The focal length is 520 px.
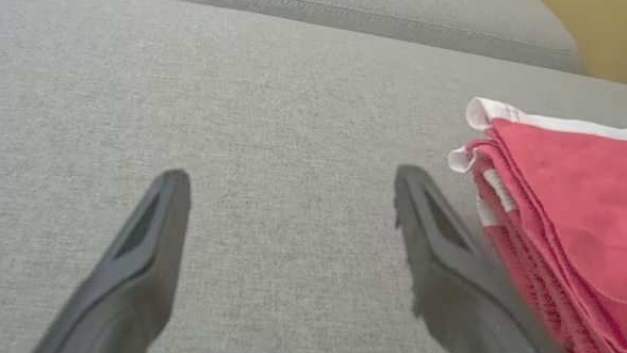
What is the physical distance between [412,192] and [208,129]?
0.192m

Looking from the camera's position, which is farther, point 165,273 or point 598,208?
point 598,208

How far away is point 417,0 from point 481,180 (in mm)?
445

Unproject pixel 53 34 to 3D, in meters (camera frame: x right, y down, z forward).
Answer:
(-0.164, -0.090, 0.316)

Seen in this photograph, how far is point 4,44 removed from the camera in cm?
29.5

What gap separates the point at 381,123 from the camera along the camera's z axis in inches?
12.41

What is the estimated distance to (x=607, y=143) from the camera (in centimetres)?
24.0

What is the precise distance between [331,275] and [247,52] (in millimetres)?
191

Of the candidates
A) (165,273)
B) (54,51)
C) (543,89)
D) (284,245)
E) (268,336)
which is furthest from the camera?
(543,89)

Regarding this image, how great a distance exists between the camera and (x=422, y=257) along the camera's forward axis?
0.087 meters

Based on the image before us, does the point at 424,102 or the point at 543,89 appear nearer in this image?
the point at 424,102

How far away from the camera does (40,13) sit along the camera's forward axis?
33.7cm

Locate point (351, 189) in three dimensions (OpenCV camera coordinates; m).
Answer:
(0.019, 0.006, 0.263)

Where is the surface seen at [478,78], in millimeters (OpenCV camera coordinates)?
(129, -77, 409)

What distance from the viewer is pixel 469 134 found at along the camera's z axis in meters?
0.328

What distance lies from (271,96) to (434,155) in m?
0.101

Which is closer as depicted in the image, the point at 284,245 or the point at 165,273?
the point at 165,273

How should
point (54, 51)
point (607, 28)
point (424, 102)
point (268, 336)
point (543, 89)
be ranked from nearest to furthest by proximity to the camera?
point (268, 336) → point (54, 51) → point (424, 102) → point (543, 89) → point (607, 28)

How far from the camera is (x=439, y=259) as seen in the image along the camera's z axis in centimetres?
8.3

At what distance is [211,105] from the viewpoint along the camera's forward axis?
0.290 meters

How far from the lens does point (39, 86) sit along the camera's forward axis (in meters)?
0.270

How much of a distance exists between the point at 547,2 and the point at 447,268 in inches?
34.47

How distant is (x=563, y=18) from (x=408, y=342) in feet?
2.430
